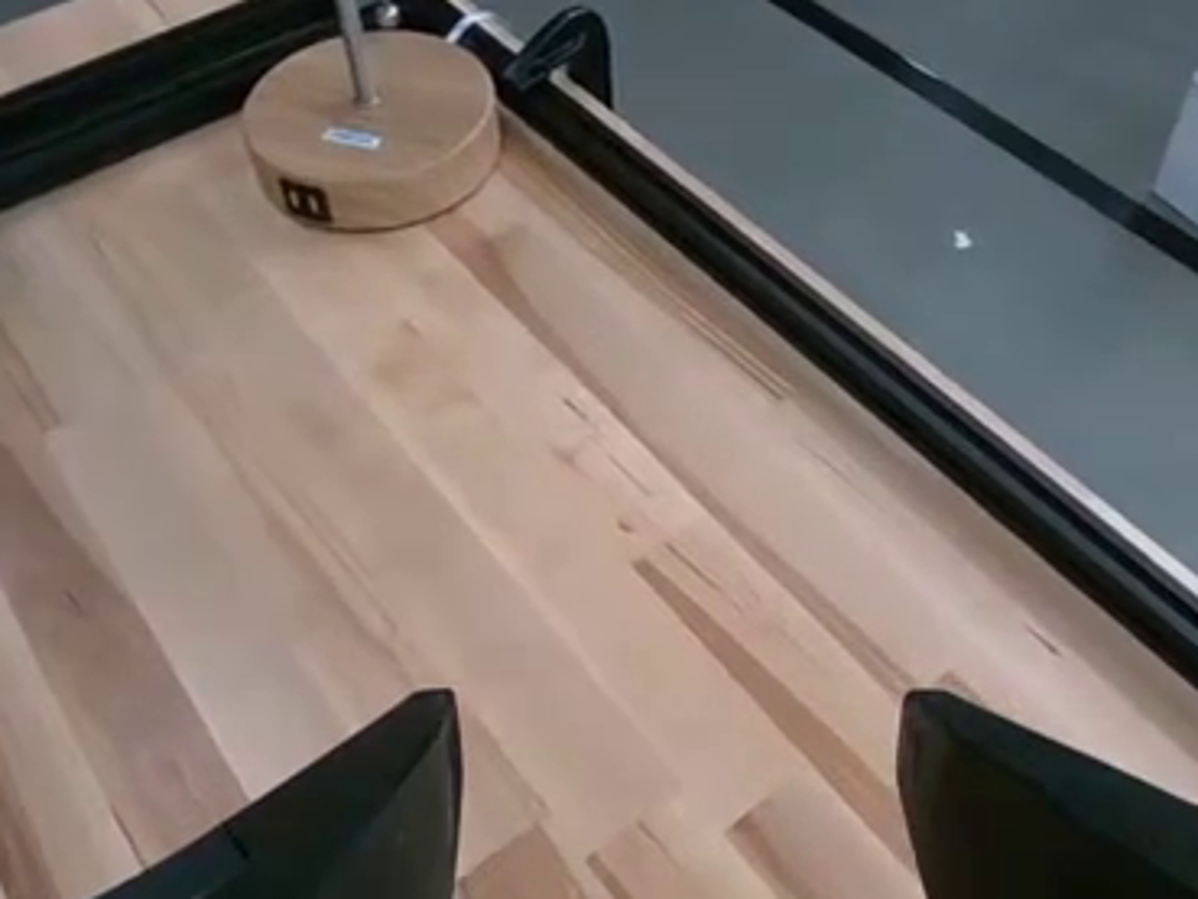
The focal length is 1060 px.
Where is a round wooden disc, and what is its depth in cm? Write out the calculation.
Position in the image: (365, 167)
Edges: (255, 155), (494, 108)
Apparent span = sqrt((494 - 255)^2 + (155 - 108)^2) = 244 px
Actual span ≈ 13.1 cm
Distance = focal length * actual span / apparent span = 1060 * 13.1 / 244 = 56.9 cm
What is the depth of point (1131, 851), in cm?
6.9
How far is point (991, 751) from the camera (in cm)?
8.8
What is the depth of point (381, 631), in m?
0.44
